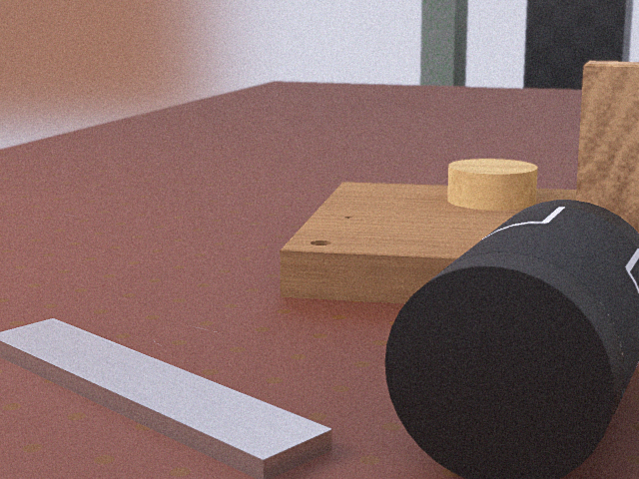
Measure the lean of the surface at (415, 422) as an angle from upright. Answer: 0 deg
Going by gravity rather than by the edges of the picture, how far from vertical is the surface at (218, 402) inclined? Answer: 90 deg
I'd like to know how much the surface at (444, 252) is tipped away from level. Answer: 1 deg
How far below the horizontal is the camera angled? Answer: 14 deg
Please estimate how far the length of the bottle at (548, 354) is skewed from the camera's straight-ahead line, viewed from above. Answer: 25 deg
